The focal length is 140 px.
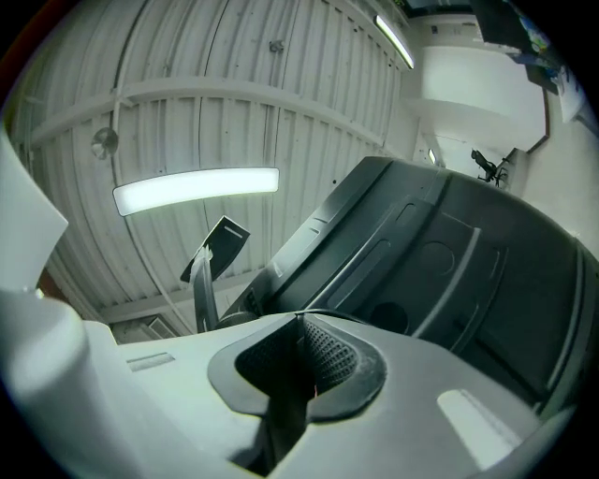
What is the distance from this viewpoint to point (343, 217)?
27.6 centimetres

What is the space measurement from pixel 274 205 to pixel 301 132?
890mm

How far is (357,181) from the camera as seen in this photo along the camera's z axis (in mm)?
325

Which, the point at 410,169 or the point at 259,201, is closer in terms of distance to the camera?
the point at 410,169

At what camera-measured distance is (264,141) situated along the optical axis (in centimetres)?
119.3

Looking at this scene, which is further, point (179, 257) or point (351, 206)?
point (179, 257)

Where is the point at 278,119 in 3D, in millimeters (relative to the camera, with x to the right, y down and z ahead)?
(-210, -1234, 1136)

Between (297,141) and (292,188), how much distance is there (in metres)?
0.536

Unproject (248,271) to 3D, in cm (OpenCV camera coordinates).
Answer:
(-69.9, 39.9, 185.1)

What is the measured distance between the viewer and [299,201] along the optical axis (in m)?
1.770

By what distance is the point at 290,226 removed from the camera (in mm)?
1890

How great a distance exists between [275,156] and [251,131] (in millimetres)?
349

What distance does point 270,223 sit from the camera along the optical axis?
1690 millimetres

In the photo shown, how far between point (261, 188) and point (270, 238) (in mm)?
834

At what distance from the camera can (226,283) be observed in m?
1.624

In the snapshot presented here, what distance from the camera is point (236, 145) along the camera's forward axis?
3.533ft

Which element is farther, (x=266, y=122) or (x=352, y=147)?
(x=352, y=147)
